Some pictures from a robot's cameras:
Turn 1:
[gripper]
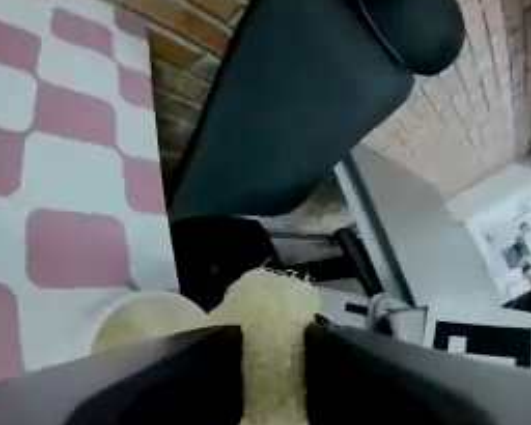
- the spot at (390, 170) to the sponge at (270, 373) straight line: 1162 millimetres
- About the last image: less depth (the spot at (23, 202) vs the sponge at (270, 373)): the sponge at (270, 373)
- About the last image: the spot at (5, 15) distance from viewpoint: 256 millimetres
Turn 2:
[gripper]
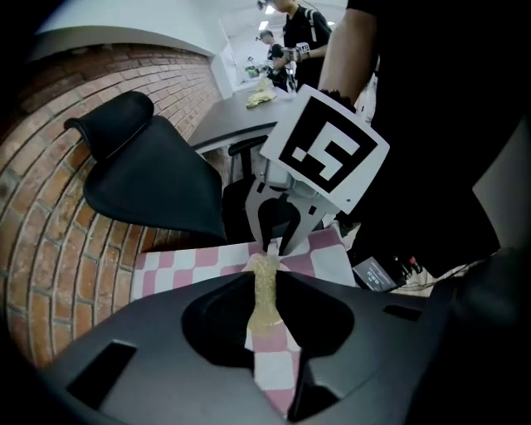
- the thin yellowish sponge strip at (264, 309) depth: 94 millimetres
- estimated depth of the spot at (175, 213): 332 millimetres
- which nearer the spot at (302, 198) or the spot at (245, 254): the spot at (302, 198)
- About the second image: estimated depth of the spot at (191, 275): 265 millimetres
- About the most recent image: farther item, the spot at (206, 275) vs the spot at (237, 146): the spot at (237, 146)
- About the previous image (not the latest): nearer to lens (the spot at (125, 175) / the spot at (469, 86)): the spot at (125, 175)
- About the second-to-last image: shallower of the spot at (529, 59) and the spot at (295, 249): the spot at (529, 59)
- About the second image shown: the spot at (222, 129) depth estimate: 689 millimetres
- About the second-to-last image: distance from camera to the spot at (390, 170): 1142 millimetres
